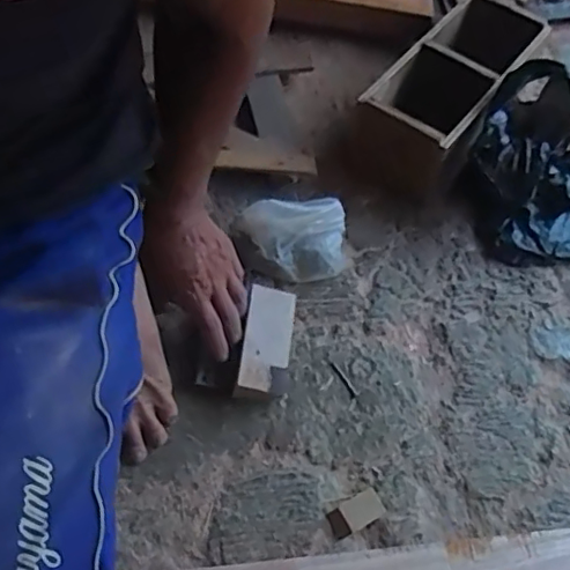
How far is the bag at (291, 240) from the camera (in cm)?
76.5
